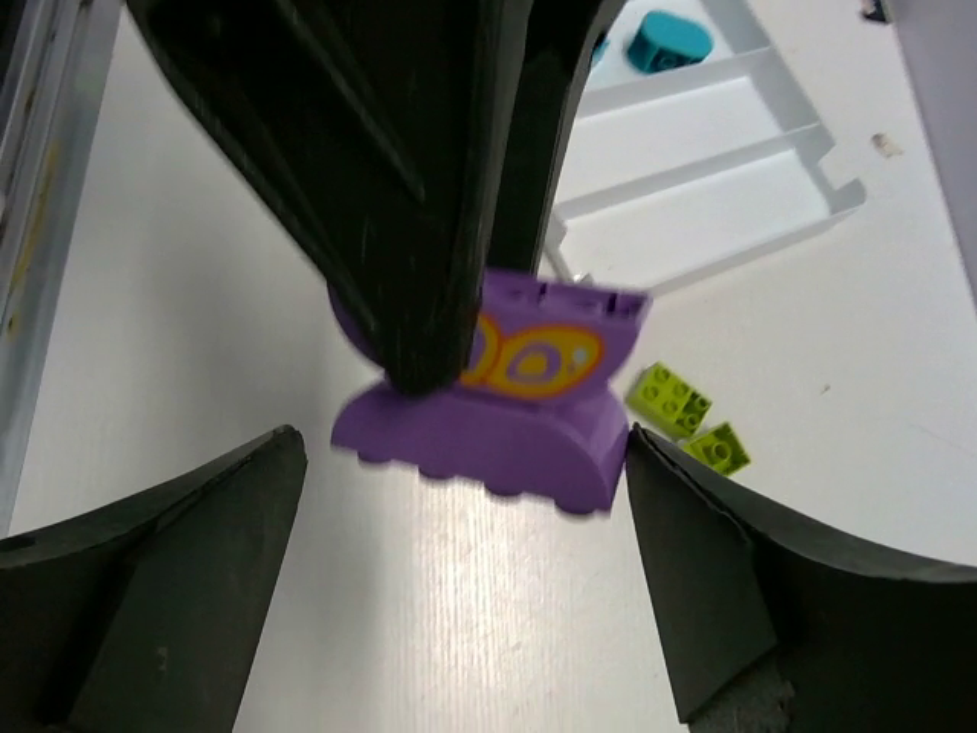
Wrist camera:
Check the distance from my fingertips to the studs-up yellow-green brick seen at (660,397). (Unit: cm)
27.9 centimeters.
